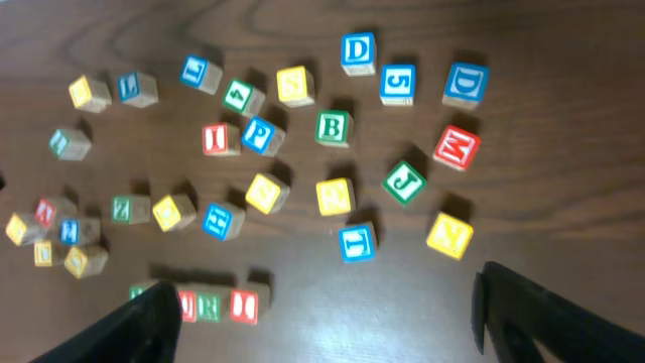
> If the photo is revealed on screen with a downward wipe, which of the wooden cube seen at (91, 95) or the yellow-faced cube seen at (335, 191) shows up first?
the wooden cube
> A lid slides in horizontally and hides the block seen at (450, 233) only after hiding the yellow-faced cube seen at (335, 191). From which side of the image does it enter: right or left?
left
> If you stood behind the lens, would the wooden cube seen at (91, 95) be on your right compared to the block seen at (450, 233)?
no
> When swapping the yellow-faced cube seen at (335, 191) and the wooden cube seen at (91, 95), which object travels toward the right of the frame: the yellow-faced cube seen at (335, 191) or the wooden cube seen at (91, 95)?
the wooden cube
